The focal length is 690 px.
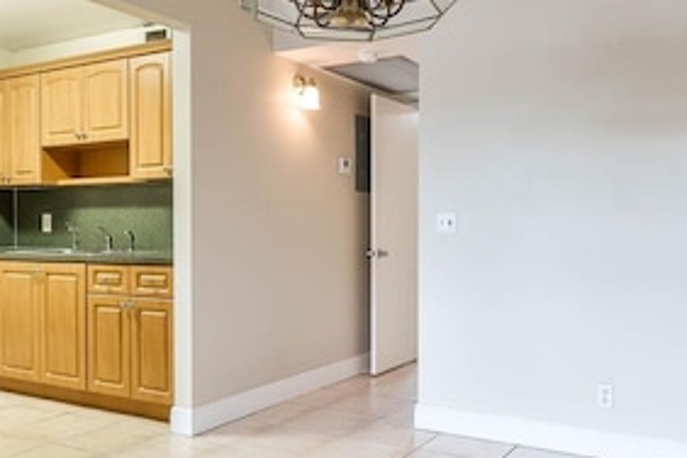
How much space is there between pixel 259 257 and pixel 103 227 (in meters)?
1.61

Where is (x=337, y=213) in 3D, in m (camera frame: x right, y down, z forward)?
(-0.03, -0.13, 4.99)

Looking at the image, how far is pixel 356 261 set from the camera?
5233mm

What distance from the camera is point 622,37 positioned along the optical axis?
10.7 ft

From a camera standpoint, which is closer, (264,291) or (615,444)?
(615,444)

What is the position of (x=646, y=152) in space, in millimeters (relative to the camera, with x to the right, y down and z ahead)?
(1441, -369, 3205)

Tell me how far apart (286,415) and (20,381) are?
1.85 meters

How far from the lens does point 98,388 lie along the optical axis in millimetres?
4302

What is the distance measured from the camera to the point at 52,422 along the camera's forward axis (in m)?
4.15

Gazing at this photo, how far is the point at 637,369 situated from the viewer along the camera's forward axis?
326 cm

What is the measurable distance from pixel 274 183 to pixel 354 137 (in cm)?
104

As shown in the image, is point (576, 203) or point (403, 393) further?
point (403, 393)

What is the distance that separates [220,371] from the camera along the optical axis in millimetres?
3993

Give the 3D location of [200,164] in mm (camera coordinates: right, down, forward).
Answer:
(-776, -365, 3848)

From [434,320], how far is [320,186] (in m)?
1.42

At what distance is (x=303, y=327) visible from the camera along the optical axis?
4649mm

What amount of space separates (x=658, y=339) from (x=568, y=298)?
1.48 ft

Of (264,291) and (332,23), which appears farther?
(264,291)

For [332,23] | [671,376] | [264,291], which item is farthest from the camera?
[264,291]

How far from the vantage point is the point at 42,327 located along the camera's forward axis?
14.9 ft

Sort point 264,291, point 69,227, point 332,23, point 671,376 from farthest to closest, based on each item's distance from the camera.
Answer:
point 69,227 > point 264,291 > point 671,376 > point 332,23

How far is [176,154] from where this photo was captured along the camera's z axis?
12.6 feet

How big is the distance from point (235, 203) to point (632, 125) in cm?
221
